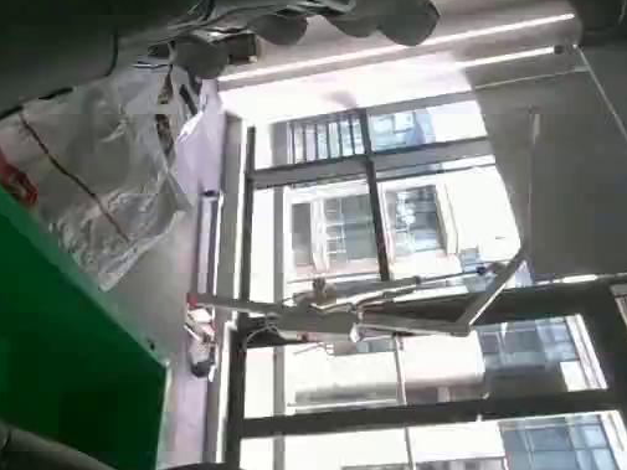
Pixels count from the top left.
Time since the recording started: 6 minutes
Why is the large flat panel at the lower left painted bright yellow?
The large flat panel at the lower left is actually green, not yellow.
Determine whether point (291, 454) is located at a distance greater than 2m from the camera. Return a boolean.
True
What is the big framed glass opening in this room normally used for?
A window is normally used to let in daylight and give a view outside.
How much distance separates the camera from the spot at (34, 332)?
0.44m
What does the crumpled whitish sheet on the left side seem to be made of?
It seems to be made of thin, translucent plastic.
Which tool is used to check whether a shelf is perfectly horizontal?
A spirit level
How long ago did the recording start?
The recording started 6 minutes ago.
